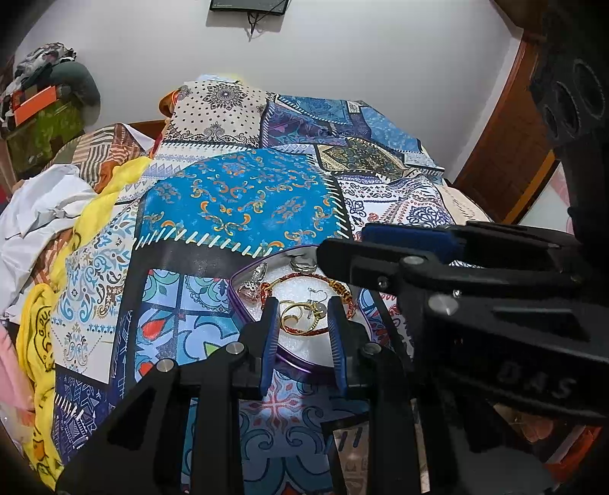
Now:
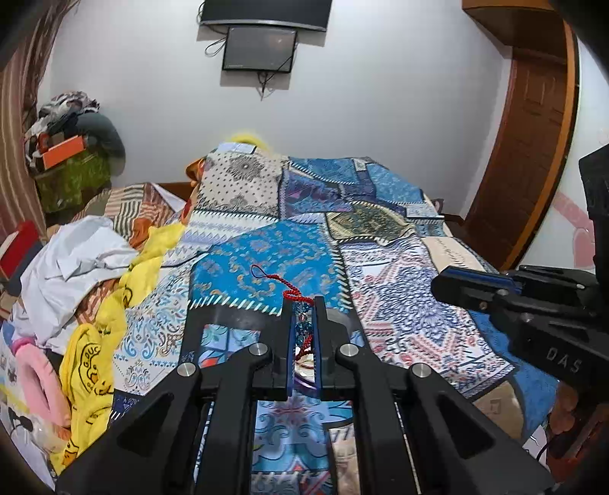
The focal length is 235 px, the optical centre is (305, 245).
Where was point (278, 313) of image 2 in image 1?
[254, 254]
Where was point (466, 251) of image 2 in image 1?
[474, 205]
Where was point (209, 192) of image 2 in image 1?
[181, 122]
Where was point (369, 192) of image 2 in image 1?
[363, 134]
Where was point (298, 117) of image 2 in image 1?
[287, 60]
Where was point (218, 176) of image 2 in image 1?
[193, 105]
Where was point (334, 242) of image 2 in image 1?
[327, 173]
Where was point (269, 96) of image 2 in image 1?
[258, 37]
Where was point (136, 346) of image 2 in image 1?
[72, 305]
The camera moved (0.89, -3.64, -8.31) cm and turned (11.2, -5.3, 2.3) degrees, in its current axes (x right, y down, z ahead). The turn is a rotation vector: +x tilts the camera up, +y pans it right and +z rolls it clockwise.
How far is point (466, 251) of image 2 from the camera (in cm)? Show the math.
Match in image 1: (474, 205)
Lens distortion: too large to triangulate
Depth ≈ 44.0 cm
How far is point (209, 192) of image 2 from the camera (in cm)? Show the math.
Match in image 1: (181, 122)
Lens distortion: too large to triangulate
Depth ≈ 56.7 cm
